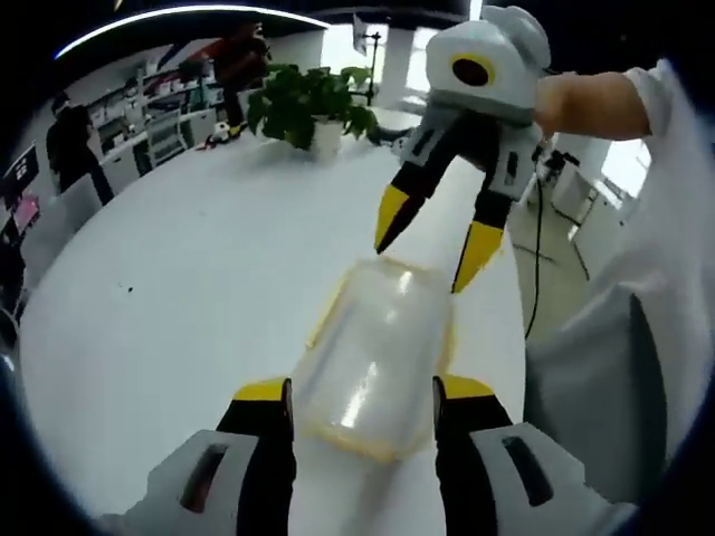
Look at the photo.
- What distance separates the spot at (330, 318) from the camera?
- 272 mm
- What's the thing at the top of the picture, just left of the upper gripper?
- A leafy potted plant
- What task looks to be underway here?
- Two grippers are being used to handle a clear, box-like item on the table.
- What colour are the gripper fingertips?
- The fingertips are yellow and black.
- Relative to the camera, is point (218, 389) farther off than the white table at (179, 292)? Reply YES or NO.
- NO
